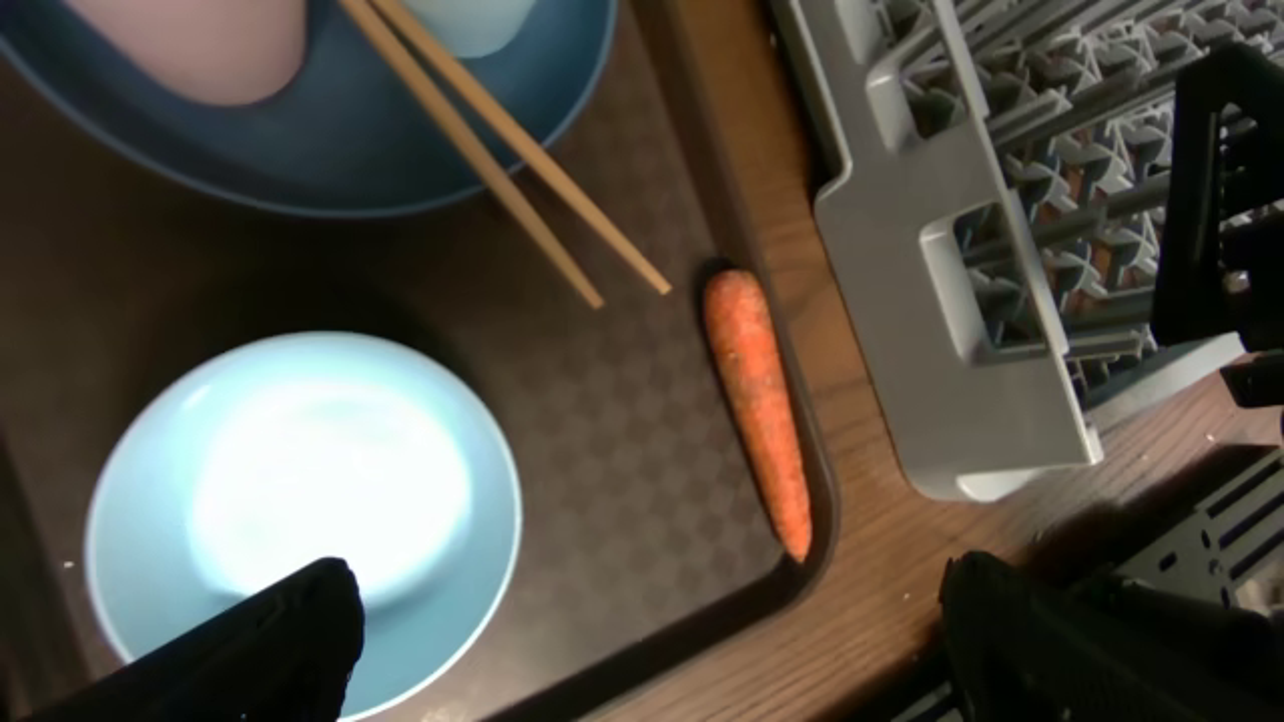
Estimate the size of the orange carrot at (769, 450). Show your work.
Actual span ≈ 13.3 cm
Opposite edges: (725, 271), (797, 559)
Span in the image = √((797 - 725)² + (559 - 271)²) = 297 px
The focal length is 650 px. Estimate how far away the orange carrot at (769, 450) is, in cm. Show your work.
Depth = focal length × actual span / span in the image = 650 × 13.3 / 297 = 29.1 cm
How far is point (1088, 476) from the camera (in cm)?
38.1
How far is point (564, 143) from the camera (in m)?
0.285
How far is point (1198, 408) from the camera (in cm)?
42.1
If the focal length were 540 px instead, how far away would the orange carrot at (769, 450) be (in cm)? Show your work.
Depth = focal length × actual span / span in the image = 540 × 13.3 / 297 = 24.2 cm
